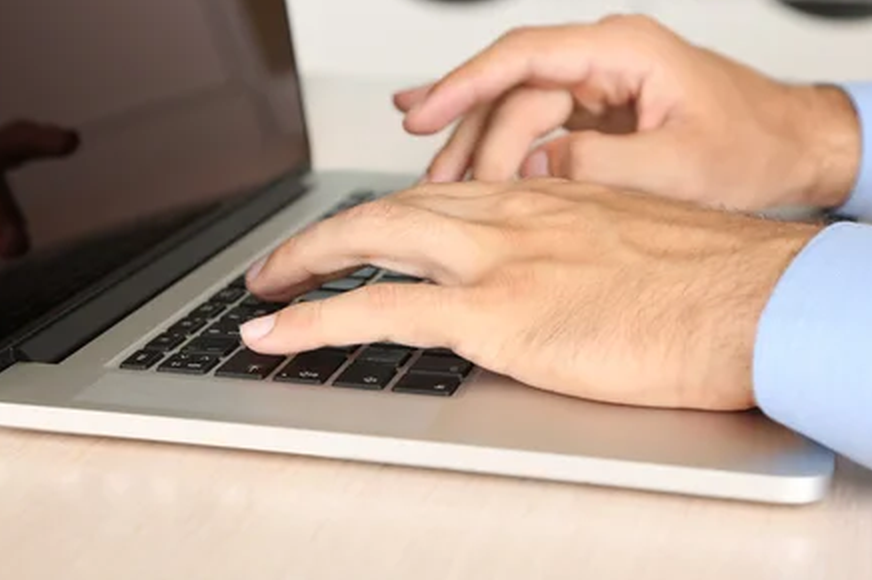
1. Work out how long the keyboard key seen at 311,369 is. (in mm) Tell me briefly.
Approximately 20 mm.
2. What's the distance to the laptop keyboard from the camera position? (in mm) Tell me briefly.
Around 606 mm.
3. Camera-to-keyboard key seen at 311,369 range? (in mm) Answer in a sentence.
It's about 604 mm away.
